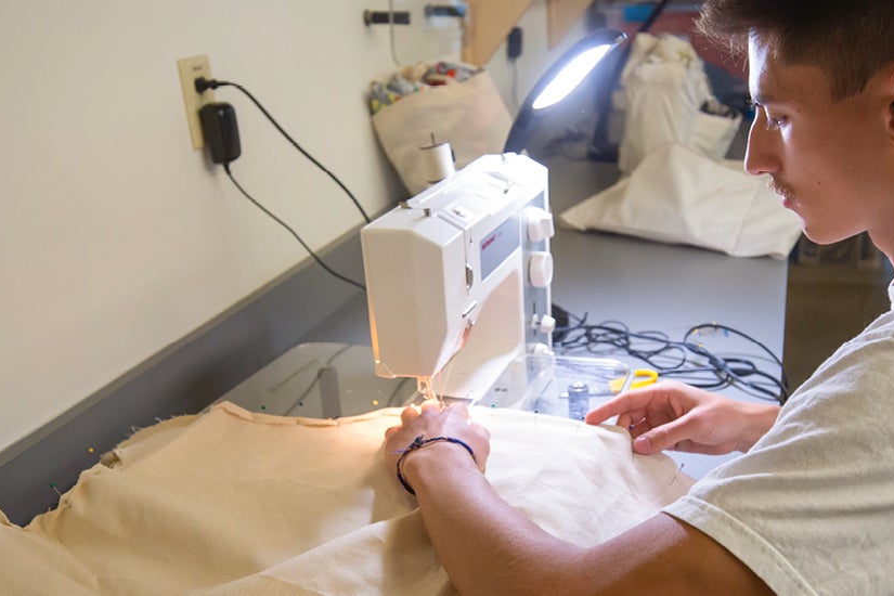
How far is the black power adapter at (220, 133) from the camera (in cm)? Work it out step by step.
Edge pixels: (215, 101), (224, 166)
True size across the view ~ 9.5 cm
Size in pixels = sqrt((224 - 215)**2 + (166 - 101)**2) = 66 px
Focal length ~ 920 px
Distance = focal length * true size / size in pixels = 920 * 9.5 / 66 = 132.4 cm
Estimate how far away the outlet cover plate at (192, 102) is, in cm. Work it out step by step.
Edge pixels: (190, 55), (203, 147)
True size across the view ~ 13.3 cm
Size in pixels = sqrt((203 - 190)**2 + (147 - 55)**2) = 93 px
Distance = focal length * true size / size in pixels = 920 * 13.3 / 93 = 131.6 cm
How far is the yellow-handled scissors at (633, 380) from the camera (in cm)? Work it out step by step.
Edge pixels: (608, 385), (658, 374)
True size across the view ~ 7.3 cm
Size in pixels = sqrt((658 - 608)**2 + (385 - 374)**2) = 51 px
Distance = focal length * true size / size in pixels = 920 * 7.3 / 51 = 131.7 cm
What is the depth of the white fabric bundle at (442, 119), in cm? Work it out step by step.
Edge pixels: (384, 155), (503, 98)
True size across the view ~ 26.5 cm
Size in pixels = sqrt((503 - 384)**2 + (155 - 98)**2) = 132 px
Distance = focal length * true size / size in pixels = 920 * 26.5 / 132 = 184.7 cm
